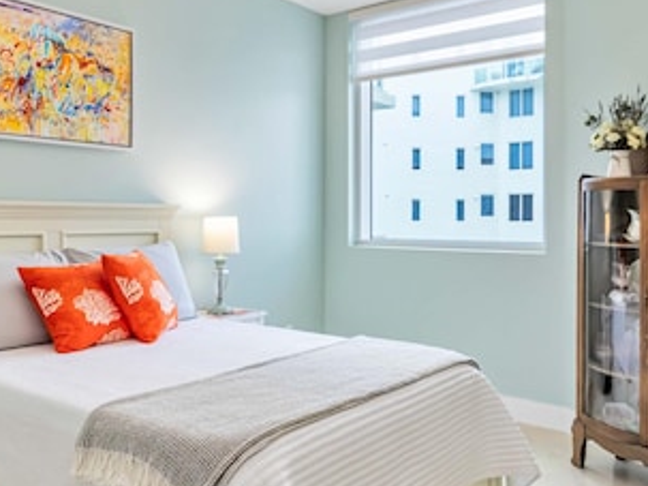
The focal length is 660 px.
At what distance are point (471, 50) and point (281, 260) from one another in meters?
1.79

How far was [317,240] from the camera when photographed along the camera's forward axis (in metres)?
4.75

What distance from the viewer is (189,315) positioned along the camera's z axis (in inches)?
125

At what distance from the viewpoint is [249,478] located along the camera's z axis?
4.52ft

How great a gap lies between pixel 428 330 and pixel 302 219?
115 cm

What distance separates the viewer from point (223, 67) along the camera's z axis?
3945 millimetres

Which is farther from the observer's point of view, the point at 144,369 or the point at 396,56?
the point at 396,56

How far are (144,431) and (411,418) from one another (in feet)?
2.51

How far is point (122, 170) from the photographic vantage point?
3401 mm

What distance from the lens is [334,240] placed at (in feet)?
15.5

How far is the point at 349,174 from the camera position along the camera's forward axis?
4.66 metres

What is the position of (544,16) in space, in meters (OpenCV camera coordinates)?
(1.25, -1.29, 3.80)

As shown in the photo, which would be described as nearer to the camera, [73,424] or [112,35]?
[73,424]

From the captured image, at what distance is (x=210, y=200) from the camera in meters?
3.89

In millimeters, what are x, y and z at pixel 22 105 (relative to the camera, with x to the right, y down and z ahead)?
(-1345, -608, 2929)

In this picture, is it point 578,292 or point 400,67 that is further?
point 400,67

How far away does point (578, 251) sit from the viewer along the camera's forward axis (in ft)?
10.8

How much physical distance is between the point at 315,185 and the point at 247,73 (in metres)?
0.96

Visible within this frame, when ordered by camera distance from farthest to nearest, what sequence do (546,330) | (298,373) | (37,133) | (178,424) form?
(546,330), (37,133), (298,373), (178,424)

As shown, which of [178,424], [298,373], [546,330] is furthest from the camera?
[546,330]

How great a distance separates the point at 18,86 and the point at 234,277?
5.51 feet

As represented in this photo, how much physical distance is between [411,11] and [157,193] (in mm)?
2080

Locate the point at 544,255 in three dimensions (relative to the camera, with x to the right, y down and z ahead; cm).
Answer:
(127, 8, 382)
